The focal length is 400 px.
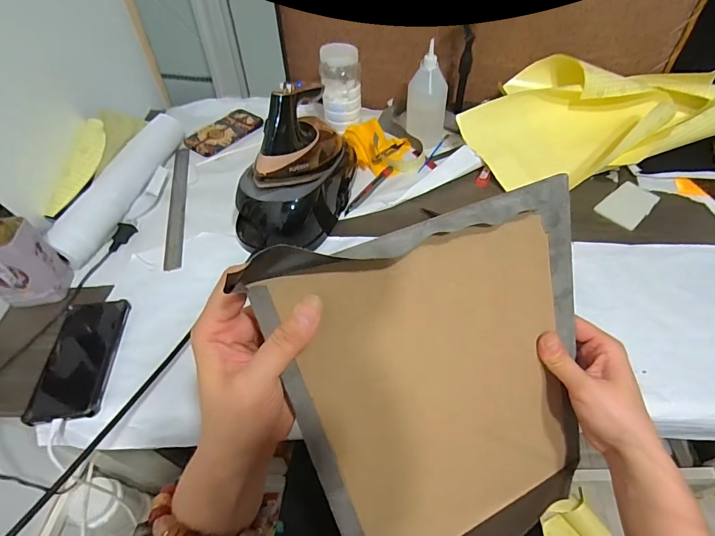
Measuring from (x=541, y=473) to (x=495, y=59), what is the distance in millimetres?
796

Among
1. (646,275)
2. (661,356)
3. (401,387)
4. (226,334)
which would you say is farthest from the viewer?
(646,275)

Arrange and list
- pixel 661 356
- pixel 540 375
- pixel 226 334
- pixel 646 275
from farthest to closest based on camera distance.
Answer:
pixel 646 275 > pixel 661 356 > pixel 540 375 > pixel 226 334

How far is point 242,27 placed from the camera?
842mm

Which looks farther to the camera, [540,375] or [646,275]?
[646,275]

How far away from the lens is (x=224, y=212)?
73.1cm

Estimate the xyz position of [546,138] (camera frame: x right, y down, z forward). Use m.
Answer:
(0.360, -0.246, 0.737)

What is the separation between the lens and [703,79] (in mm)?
784

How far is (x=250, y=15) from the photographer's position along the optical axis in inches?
32.44

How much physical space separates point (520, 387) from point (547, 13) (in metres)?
0.78

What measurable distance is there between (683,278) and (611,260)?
103 millimetres

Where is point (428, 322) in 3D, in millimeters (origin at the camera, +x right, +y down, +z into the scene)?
(52, 39, 289)

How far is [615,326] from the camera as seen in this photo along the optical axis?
0.56 meters

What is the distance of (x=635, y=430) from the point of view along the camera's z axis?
0.985ft

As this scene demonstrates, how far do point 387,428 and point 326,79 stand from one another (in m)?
0.70

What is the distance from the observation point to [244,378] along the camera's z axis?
23.0cm

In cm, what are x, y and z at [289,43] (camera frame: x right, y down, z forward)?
(-14.2, -47.8, 87.3)

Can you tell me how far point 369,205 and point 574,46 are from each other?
56.3cm

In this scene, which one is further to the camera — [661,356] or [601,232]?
[601,232]

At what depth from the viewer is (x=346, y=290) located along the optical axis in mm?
264

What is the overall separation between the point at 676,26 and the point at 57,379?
1.33 metres

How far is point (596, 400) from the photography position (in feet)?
1.02

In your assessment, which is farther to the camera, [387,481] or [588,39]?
[588,39]
